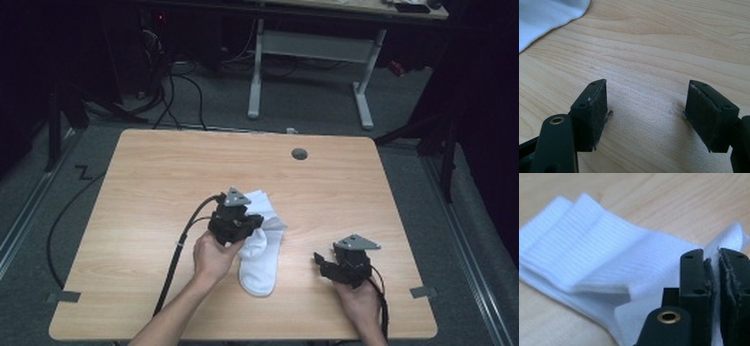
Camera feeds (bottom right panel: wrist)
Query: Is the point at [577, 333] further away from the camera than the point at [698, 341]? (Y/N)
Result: Y.
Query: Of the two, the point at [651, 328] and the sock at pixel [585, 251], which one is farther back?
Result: sock at pixel [585, 251]
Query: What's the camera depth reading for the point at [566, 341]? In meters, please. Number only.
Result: 0.182
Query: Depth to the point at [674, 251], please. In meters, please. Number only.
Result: 0.205
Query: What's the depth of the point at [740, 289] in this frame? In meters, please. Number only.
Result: 0.076
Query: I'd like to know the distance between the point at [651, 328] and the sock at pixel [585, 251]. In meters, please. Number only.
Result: 0.143
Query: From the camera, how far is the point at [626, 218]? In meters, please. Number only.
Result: 0.238
